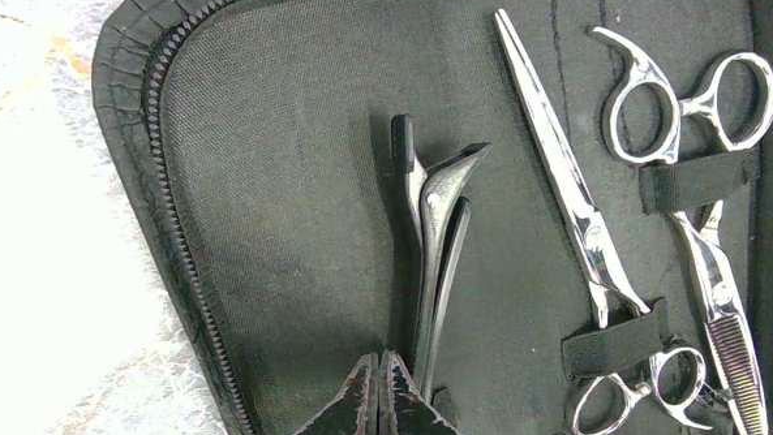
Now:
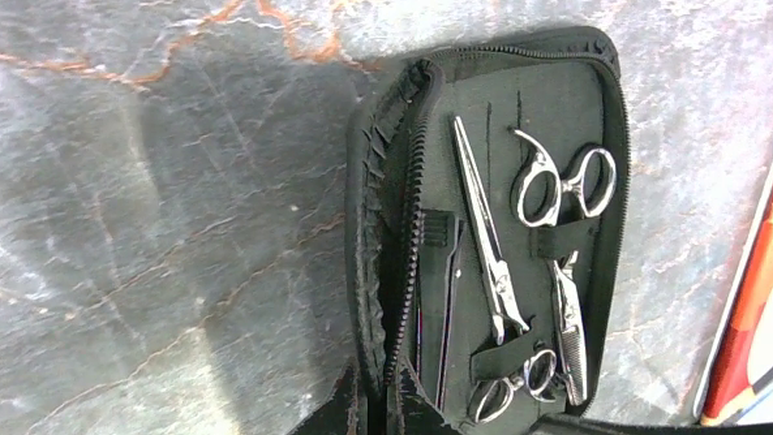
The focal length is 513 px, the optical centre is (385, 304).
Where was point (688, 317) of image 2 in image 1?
out of view
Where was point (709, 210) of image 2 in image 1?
out of view
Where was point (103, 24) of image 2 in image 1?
out of view
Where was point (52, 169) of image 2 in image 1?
out of view
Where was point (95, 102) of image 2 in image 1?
out of view
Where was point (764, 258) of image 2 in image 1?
out of view
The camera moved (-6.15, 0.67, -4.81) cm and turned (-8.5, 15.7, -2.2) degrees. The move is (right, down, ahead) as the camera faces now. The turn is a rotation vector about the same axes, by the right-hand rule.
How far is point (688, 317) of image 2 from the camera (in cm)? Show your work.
Match in image 1: out of view, so can't triangulate
Depth by eye ≈ 37.2 cm
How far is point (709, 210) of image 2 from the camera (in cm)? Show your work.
Match in image 1: out of view, so can't triangulate
Depth by eye ≈ 32.5 cm
